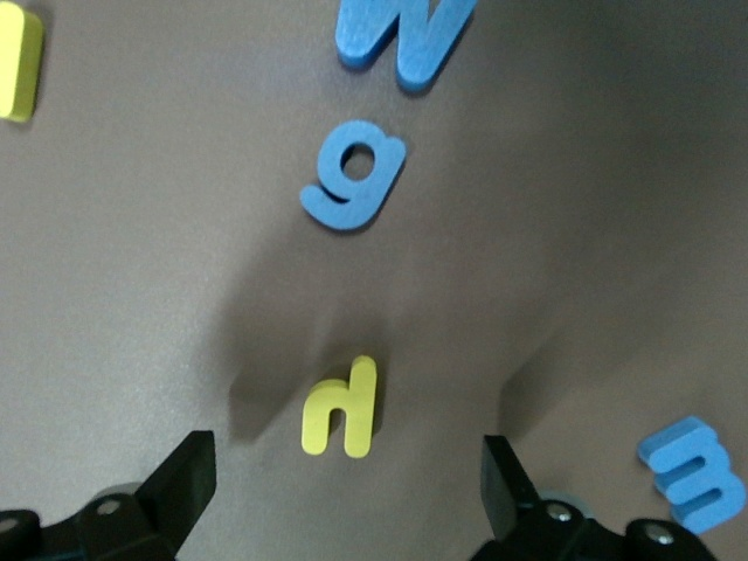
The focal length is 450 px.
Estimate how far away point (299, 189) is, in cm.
14.2
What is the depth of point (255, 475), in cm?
15.8
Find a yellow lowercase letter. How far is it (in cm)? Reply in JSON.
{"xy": [341, 407], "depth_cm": 14.8}
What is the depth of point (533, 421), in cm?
15.5
